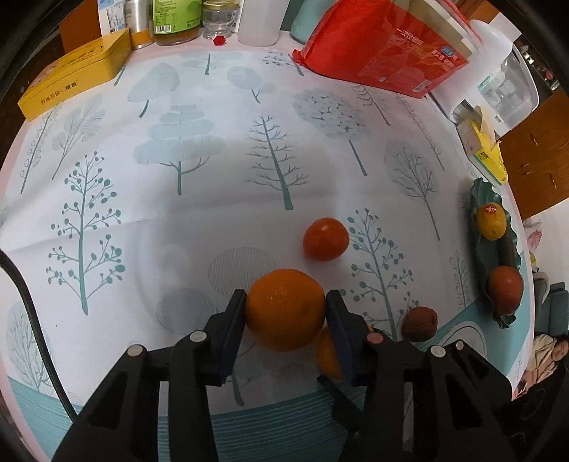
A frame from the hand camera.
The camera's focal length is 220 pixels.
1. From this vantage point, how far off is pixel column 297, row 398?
12.2 centimeters.
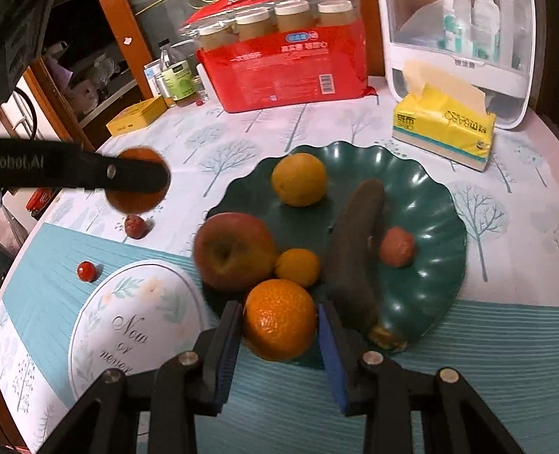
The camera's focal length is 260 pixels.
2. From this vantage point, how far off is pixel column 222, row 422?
15.6 centimeters.
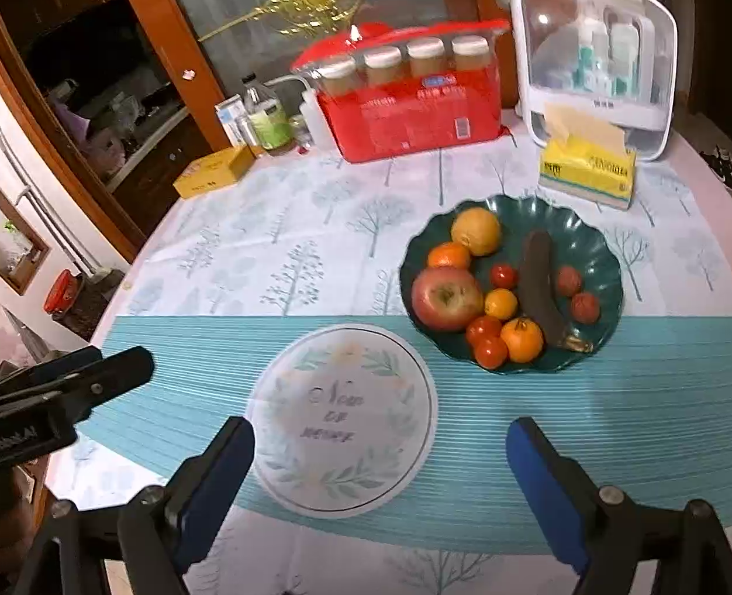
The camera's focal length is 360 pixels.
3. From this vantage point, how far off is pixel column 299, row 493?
29.7 centimeters.
